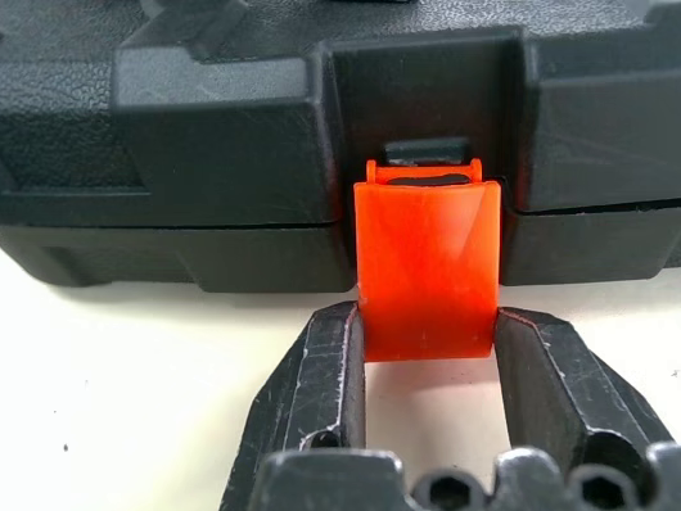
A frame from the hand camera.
Input: Tell me how wide the orange latch at pixel x=427, y=256 is.
1) 4.3 centimetres
2) 1.1 centimetres
3) 1.7 centimetres
4) 2.7 centimetres
Output: 4) 2.7 centimetres
Input: i need the depth for the orange latch at pixel x=427, y=256
1) 6.5 centimetres
2) 9.5 centimetres
Output: 2) 9.5 centimetres
Input: Before I go further, how long is the orange latch at pixel x=427, y=256?
1) 7.4 centimetres
2) 14.3 centimetres
3) 3.8 centimetres
4) 27.6 centimetres
Output: 3) 3.8 centimetres
